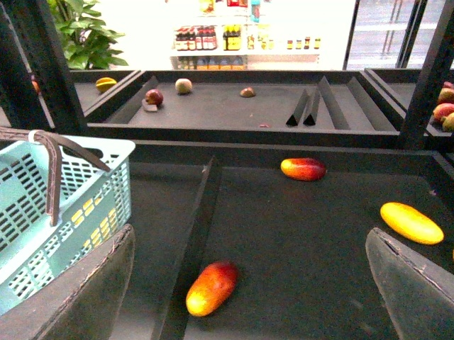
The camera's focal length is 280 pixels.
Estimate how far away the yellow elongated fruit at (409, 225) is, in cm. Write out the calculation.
Real span ≈ 6.5 cm
Opposite edges: (403, 236), (419, 211)
Span in the image = √((419 - 403)² + (236 - 211)²) = 30 px
Depth = focal length × real span / span in the image = 280 × 6.5 / 30 = 60.7 cm
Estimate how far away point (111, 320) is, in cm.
8.1
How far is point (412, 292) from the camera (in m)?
0.078
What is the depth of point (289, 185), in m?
0.799
